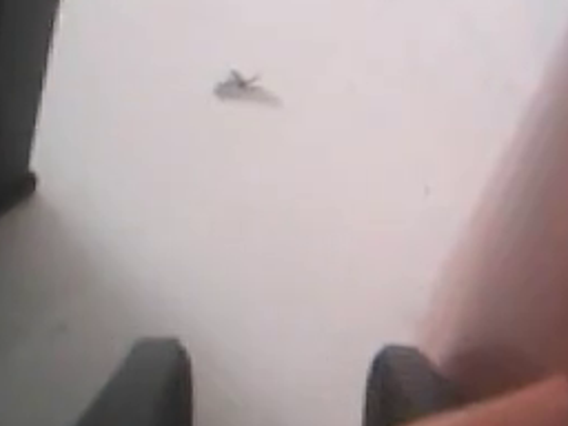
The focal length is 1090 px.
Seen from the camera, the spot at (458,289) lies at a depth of 16 centimetres.
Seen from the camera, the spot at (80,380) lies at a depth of 14 centimetres.
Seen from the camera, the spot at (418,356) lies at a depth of 13 centimetres.
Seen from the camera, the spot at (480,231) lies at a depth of 17 centimetres.
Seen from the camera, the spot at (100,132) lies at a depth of 17 centimetres.
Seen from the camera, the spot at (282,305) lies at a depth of 16 centimetres.
